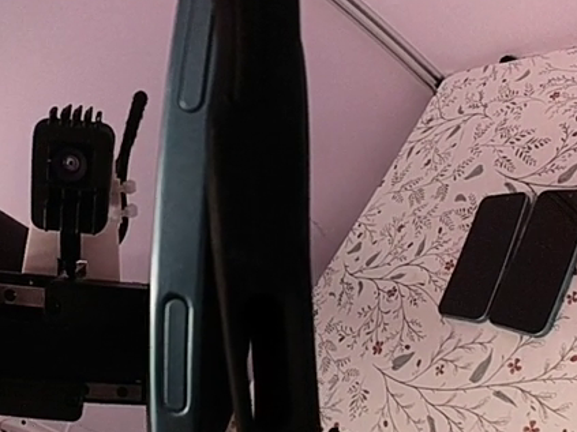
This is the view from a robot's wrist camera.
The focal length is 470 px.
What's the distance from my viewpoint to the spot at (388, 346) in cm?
I'd say 50.5 cm.
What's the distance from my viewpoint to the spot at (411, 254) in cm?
I'd say 57.2 cm.
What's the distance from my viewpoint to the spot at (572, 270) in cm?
I'd say 34.6 cm.
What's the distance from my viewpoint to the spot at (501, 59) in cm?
I'd say 64.8 cm.
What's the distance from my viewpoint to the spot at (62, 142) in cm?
I'd say 17.7 cm.
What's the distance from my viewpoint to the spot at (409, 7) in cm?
I'd say 69.2 cm.
